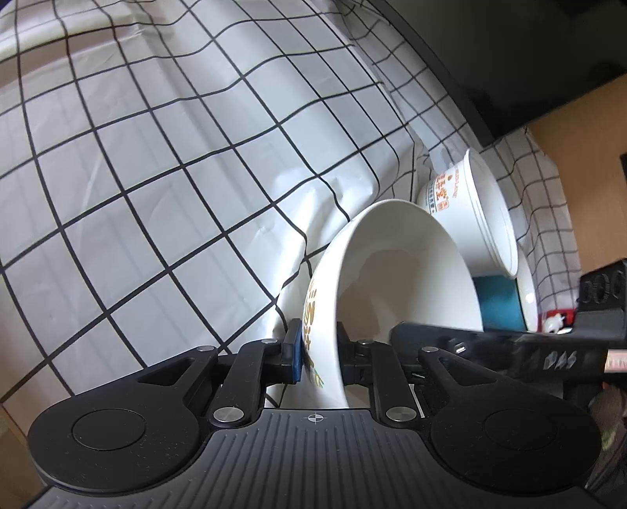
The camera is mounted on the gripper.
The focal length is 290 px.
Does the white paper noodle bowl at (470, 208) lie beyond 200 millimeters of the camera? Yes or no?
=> yes
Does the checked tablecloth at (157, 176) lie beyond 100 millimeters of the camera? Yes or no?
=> yes
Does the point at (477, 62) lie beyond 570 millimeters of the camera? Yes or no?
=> no
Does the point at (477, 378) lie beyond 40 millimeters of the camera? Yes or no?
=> yes
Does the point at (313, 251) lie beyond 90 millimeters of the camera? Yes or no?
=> yes
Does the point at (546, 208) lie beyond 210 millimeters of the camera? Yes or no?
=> yes
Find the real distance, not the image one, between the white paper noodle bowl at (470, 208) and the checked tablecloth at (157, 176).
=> 256 millimeters
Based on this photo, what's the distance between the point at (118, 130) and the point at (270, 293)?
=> 138 millimeters
